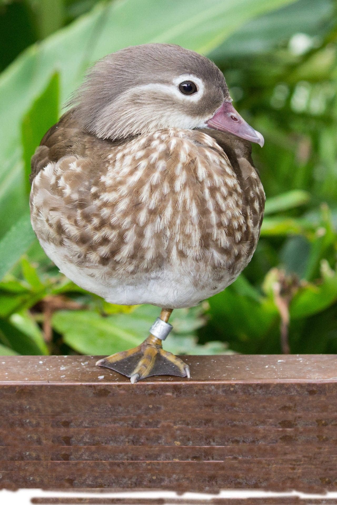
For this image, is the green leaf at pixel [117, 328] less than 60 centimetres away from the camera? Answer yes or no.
No

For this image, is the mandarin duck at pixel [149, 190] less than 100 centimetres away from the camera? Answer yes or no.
Yes

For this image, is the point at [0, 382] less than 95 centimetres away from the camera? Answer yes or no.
Yes

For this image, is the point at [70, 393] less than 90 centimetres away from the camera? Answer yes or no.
Yes

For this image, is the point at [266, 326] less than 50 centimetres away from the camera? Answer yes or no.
No

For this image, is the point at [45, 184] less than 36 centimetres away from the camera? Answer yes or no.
No

